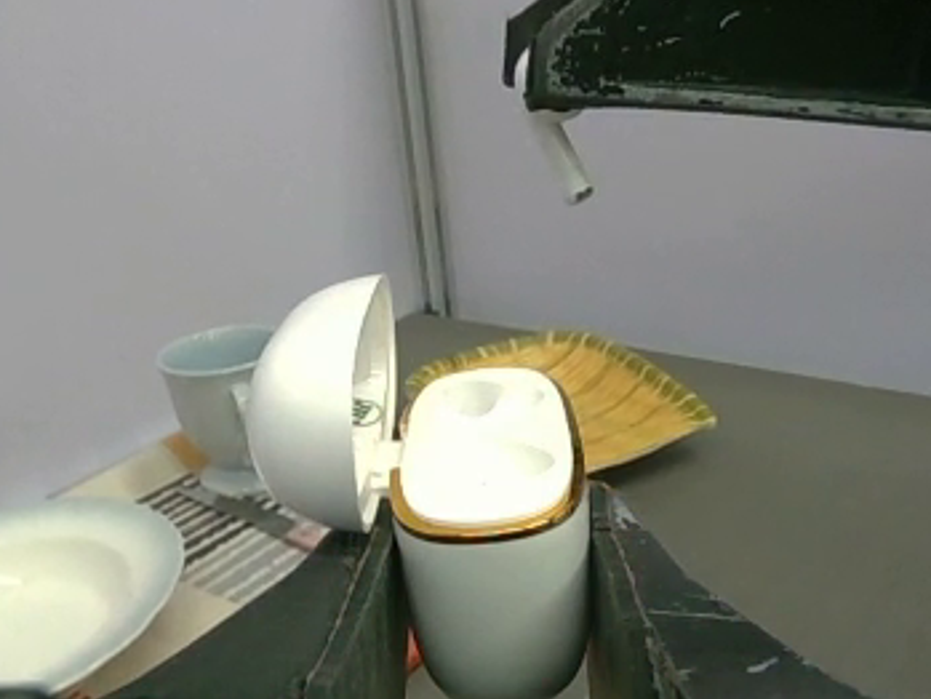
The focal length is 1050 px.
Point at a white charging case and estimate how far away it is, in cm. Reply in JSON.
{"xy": [481, 478], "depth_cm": 11.9}
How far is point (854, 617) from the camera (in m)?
0.53
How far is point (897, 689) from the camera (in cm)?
47.4
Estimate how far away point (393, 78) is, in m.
0.98
